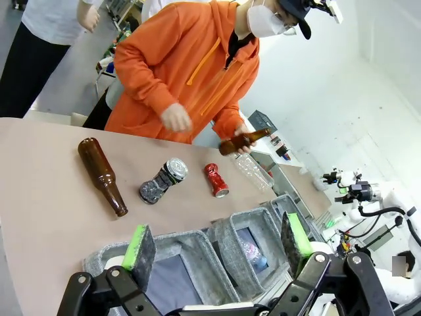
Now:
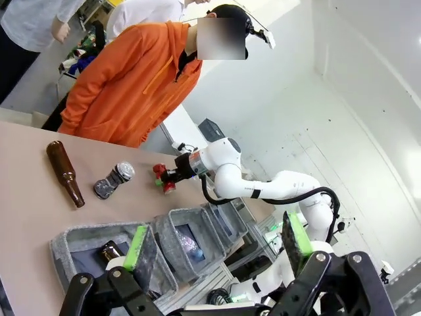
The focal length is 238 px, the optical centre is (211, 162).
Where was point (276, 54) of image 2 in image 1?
[322, 39]
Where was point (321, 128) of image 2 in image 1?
[373, 115]
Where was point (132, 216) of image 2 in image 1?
[186, 224]
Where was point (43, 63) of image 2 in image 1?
[80, 63]
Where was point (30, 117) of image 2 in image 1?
[69, 119]
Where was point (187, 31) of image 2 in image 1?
[236, 11]
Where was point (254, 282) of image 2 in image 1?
hidden
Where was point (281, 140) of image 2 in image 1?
[333, 130]
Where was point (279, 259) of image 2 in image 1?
hidden
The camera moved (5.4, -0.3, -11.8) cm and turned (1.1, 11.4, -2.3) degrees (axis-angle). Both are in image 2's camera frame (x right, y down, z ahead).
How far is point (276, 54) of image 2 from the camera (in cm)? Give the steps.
Match in image 1: (322, 39)
Lens distortion: too large to triangulate
Estimated depth ~ 251.8 cm
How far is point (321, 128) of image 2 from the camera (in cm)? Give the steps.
Match in image 1: (373, 115)
Lens distortion: too large to triangulate
Estimated depth ~ 326.0 cm
